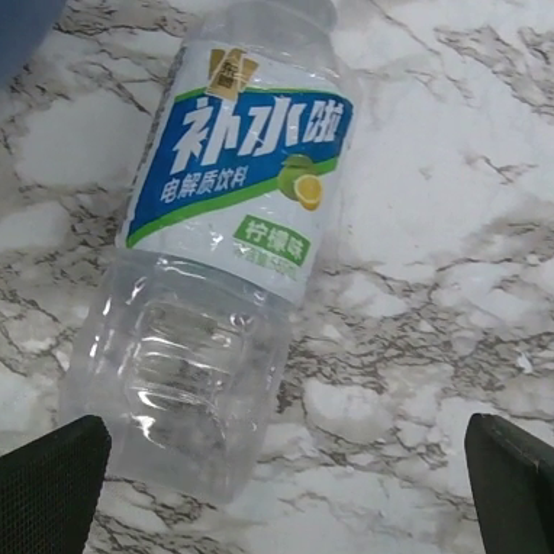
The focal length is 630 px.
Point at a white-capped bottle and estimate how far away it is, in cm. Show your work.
Pixel: (180, 353)
Endpoints: (131, 204), (312, 263)
Size in pixels = √((312 - 131)² + (263 - 204)²) = 190 px
Real size ≈ 5.8 cm
Depth = focal length × real size / size in pixels = 630 × 5.8 / 190 = 19.2 cm
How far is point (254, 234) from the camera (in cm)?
18.9
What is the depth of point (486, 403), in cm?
27.4
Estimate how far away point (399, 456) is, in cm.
26.4
